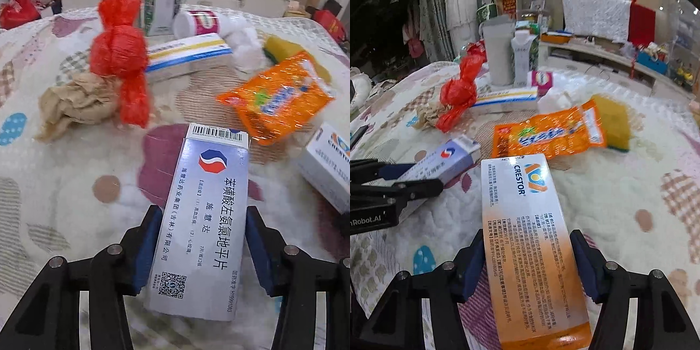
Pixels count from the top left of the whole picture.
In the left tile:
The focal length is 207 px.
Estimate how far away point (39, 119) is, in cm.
14.8
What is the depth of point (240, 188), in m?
0.121
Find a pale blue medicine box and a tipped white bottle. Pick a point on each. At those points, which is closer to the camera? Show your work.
Pale blue medicine box: pixel (205, 221), depth: about 10.6 cm
Tipped white bottle: pixel (202, 22), depth: about 21.9 cm
Comparison: 10.6 < 21.9
Closer: pale blue medicine box
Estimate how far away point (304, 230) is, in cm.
13.3
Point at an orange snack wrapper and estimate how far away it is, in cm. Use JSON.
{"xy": [275, 97], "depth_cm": 18.4}
